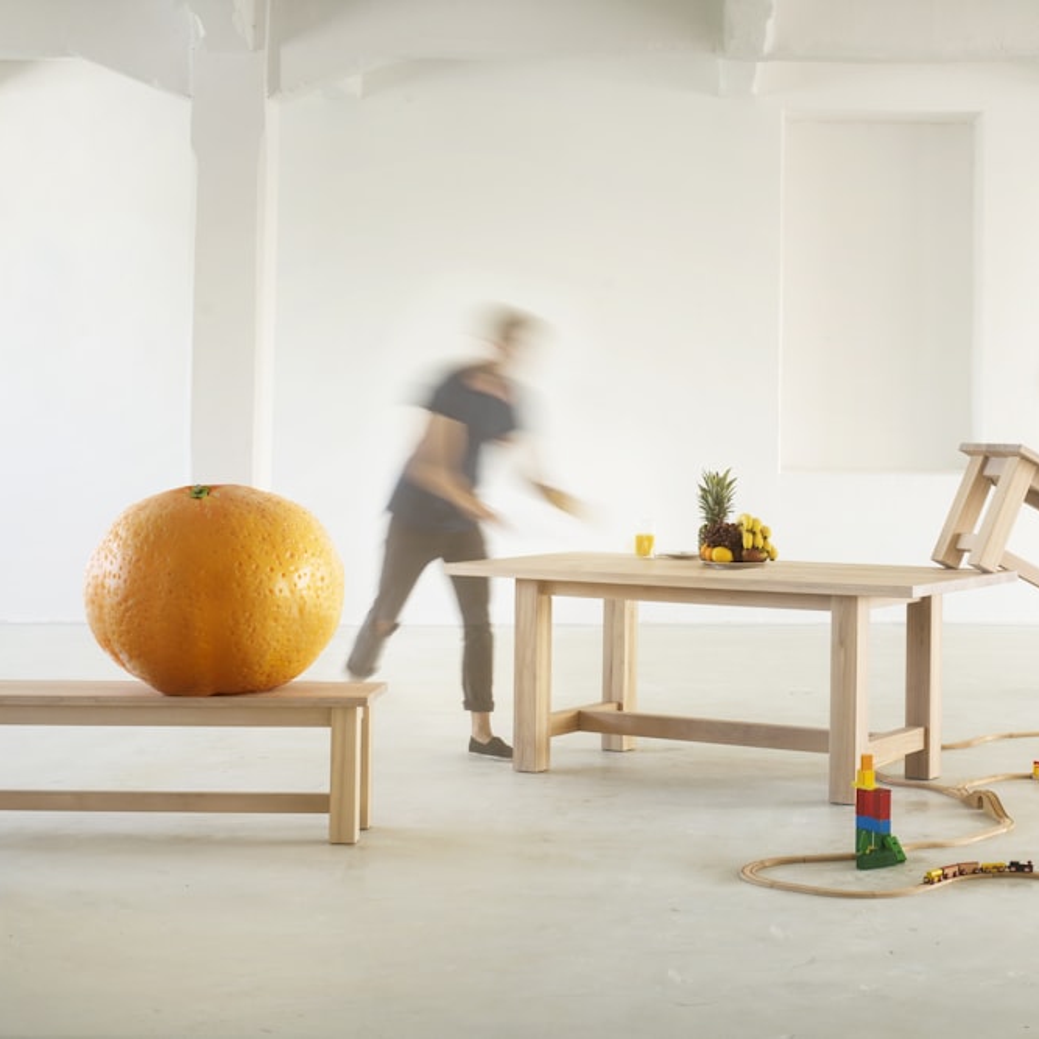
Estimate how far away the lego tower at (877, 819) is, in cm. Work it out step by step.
Edges: (869, 754), (878, 869)
Physical size ≈ 27.6 cm
Size in the image = √((878 − 869)² + (869 − 754)²) = 115 px
Focal length ≈ 1690 px
Distance = focal length × physical size ÷ size in the image = 1690 × 27.6 ÷ 115 = 405.6 cm
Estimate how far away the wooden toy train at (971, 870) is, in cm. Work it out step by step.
Edges: (923, 876), (1032, 863)
Physical size ≈ 25.7 cm
Size in the image = √((1032 − 923)² + (876 − 863)²) = 110 px
Distance = focal length × physical size ÷ size in the image = 1690 × 25.7 ÷ 110 = 394.8 cm
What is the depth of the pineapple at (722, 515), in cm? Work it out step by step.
Edges: (728, 469), (732, 559)
Physical size ≈ 29.7 cm
Size in the image = √((732 − 728)² + (559 − 469)²) = 90 px
Distance = focal length × physical size ÷ size in the image = 1690 × 29.7 ÷ 90 = 557.7 cm
